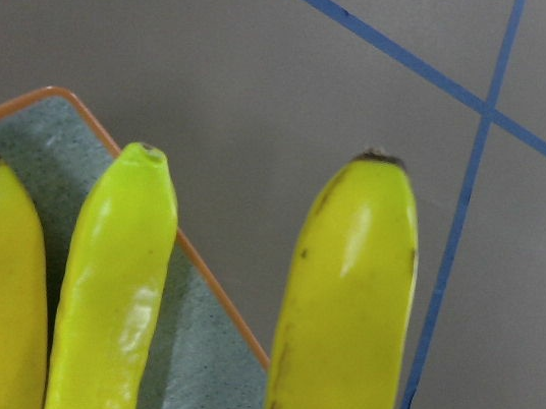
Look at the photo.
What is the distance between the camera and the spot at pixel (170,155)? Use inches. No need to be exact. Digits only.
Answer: 10
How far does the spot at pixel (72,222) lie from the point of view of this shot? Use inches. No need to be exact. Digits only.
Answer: 7
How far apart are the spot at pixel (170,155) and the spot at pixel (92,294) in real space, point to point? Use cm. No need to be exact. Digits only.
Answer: 11
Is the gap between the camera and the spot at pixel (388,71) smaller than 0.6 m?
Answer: Yep
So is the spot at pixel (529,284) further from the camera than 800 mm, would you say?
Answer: Nope
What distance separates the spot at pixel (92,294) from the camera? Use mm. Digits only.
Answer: 157
